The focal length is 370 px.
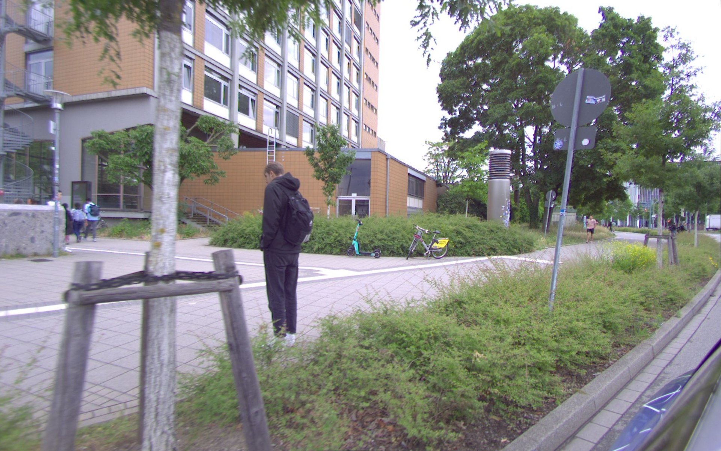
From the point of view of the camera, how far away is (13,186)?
967 inches

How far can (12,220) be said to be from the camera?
9354mm

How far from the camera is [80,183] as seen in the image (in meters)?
18.4

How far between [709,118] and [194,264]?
12822 millimetres

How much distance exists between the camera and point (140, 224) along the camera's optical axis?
61.8 feet

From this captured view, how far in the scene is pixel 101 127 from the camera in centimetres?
2185

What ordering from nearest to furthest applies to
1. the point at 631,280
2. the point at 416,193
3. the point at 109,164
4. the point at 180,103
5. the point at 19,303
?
1. the point at 180,103
2. the point at 19,303
3. the point at 631,280
4. the point at 109,164
5. the point at 416,193

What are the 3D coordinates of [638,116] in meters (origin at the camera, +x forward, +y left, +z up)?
(9.22, -7.01, 2.49)

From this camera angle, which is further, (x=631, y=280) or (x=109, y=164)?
(x=109, y=164)

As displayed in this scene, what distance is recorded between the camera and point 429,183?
33.3 meters

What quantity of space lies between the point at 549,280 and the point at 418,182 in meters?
25.6

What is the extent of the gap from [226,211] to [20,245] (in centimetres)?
1394

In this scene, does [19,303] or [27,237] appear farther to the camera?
[27,237]

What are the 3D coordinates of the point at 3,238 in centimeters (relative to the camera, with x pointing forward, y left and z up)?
(921, 871, -40)

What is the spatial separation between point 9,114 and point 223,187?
51.4ft

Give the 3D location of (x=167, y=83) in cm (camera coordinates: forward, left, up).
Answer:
(181, 91, 64)

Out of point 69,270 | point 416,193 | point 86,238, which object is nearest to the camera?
point 69,270

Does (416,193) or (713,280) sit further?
(416,193)

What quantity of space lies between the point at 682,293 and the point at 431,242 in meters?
6.65

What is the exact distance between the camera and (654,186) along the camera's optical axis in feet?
31.5

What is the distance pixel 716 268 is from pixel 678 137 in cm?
618

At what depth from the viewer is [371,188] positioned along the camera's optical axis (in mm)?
21127

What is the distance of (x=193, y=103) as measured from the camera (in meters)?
1.86
